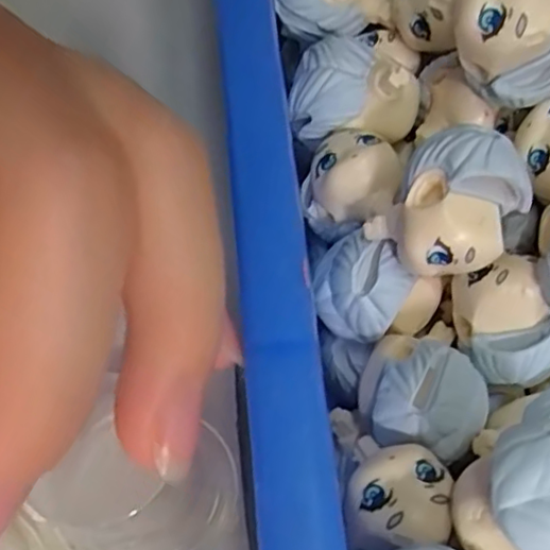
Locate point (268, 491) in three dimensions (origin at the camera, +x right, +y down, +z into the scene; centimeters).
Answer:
(-0.1, 3.2, 9.6)

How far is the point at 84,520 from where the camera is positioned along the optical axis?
145 millimetres

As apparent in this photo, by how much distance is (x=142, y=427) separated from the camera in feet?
0.29

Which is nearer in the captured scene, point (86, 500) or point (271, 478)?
point (271, 478)

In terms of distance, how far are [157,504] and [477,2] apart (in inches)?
4.66

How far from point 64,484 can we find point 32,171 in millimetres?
96

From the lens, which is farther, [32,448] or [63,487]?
[63,487]

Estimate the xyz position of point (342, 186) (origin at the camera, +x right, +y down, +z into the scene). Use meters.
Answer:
(0.014, -0.018, 0.138)

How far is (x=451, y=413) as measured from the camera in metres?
0.12

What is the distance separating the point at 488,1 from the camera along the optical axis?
11.9 centimetres

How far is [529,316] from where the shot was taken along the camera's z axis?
0.401 ft

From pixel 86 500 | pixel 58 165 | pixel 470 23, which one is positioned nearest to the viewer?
pixel 58 165

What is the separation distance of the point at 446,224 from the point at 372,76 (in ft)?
0.14

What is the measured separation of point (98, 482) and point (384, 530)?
73mm

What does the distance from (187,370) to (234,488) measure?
6.5cm

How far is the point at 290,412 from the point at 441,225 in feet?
0.14

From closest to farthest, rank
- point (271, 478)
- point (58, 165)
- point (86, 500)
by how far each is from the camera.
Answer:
point (58, 165) → point (271, 478) → point (86, 500)

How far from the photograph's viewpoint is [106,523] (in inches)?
5.69

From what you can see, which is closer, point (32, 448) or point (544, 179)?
point (32, 448)

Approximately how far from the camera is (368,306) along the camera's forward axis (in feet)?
0.42

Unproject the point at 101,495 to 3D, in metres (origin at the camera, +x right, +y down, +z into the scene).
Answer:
(-0.038, 0.049, 0.148)

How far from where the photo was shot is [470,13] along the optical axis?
0.398ft

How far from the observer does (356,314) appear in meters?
0.13
